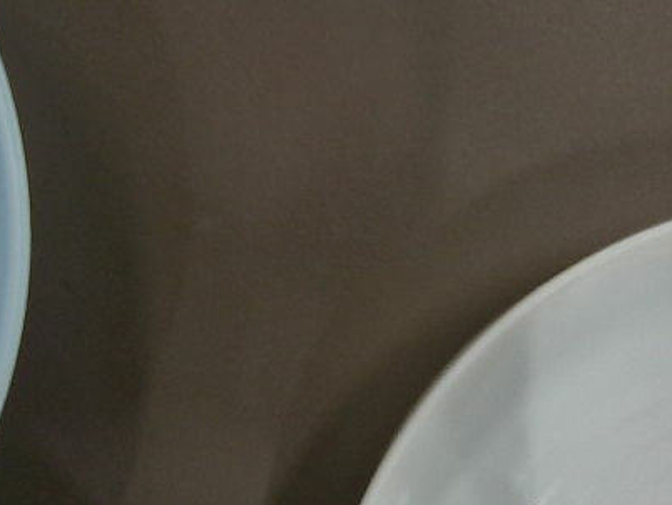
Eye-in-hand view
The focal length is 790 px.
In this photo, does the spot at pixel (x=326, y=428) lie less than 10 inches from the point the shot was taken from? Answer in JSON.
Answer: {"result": true}
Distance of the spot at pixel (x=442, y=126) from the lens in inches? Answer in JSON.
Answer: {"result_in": 6.5}
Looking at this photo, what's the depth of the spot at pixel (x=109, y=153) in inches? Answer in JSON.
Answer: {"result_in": 6.1}
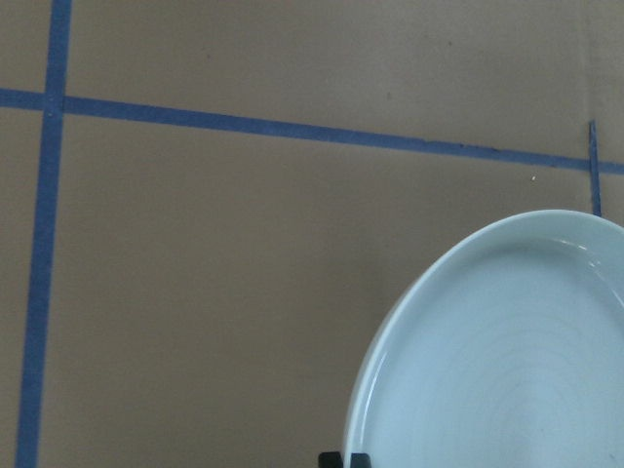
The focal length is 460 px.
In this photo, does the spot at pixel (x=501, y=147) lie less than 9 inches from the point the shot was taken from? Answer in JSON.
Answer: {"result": false}
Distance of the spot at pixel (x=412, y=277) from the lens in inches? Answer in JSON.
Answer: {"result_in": 12.2}
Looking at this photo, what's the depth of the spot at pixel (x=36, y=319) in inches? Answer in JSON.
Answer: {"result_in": 9.2}
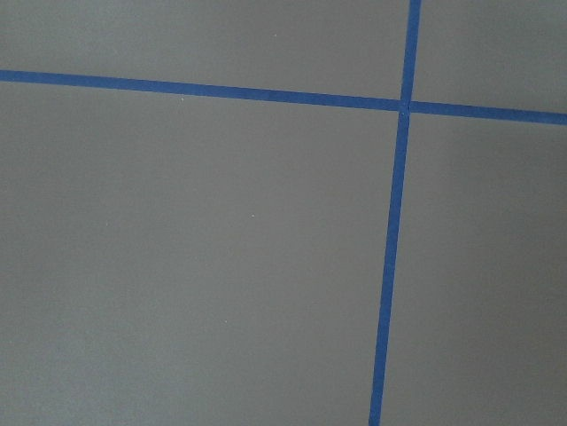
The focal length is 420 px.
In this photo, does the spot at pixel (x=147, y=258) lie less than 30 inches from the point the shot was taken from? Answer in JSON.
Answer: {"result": true}
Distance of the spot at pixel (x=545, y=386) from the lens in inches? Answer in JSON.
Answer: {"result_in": 14.5}
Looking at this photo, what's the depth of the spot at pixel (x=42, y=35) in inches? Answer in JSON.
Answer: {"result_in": 15.1}
